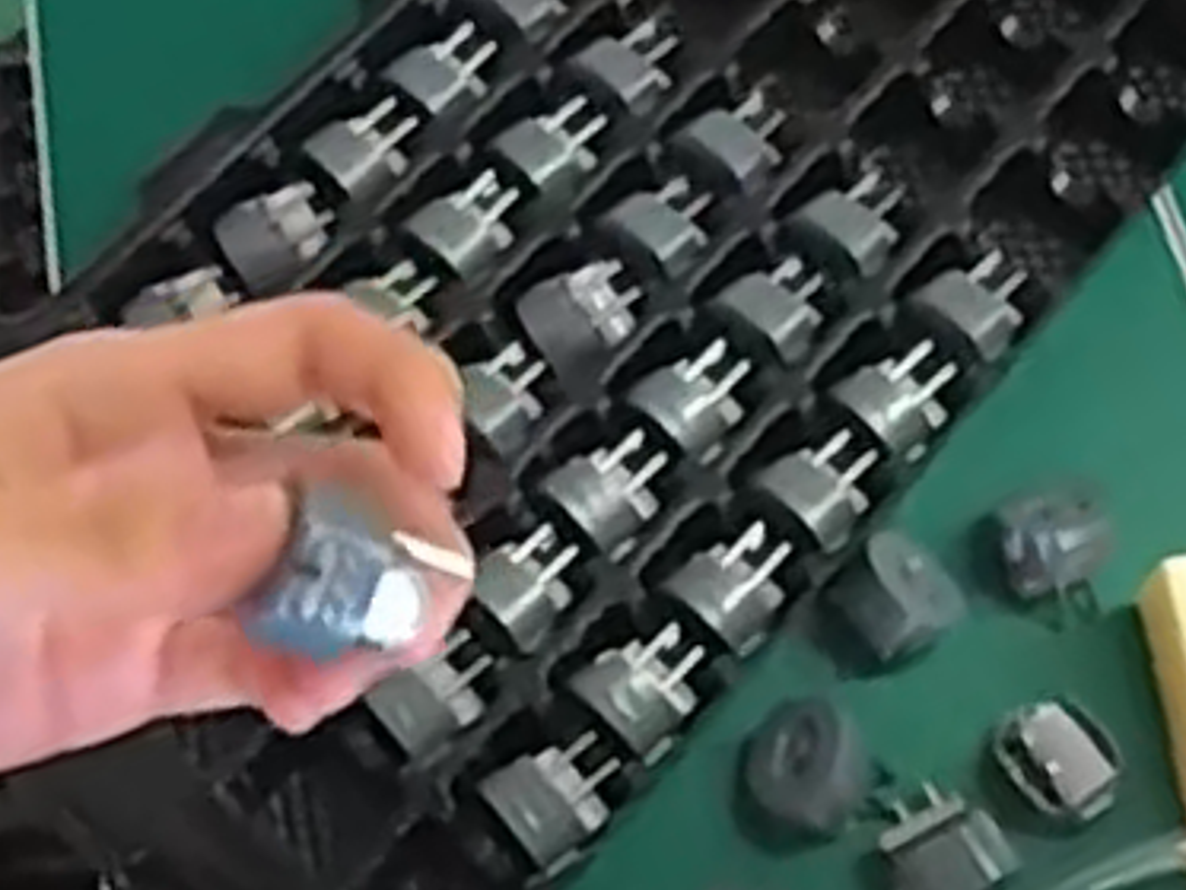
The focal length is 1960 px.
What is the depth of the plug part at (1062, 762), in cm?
44.8
